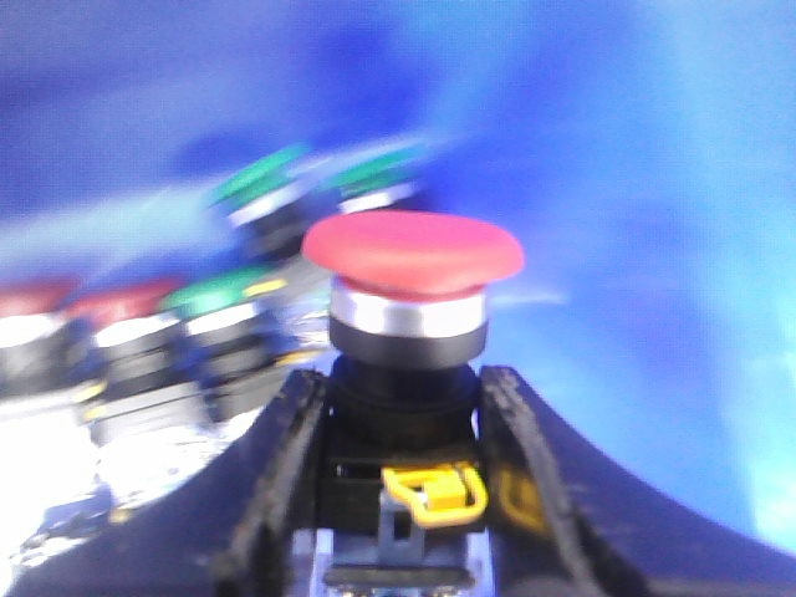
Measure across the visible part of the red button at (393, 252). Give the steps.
Physical size ≈ 3.5 cm
Opposite edges: (304, 245), (522, 263)
Apparent size = √((522 - 304)² + (263 - 245)²) = 219 px
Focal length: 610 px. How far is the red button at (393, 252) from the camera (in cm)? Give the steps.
Depth = focal length · physical size / apparent size = 610 · 3.5 / 219 = 9.7 cm
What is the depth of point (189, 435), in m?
0.221
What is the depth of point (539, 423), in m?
0.089
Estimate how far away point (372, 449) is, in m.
0.099
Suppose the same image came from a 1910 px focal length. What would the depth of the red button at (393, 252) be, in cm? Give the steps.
Depth = focal length · physical size / apparent size = 1910 · 3.5 / 219 = 30.5 cm
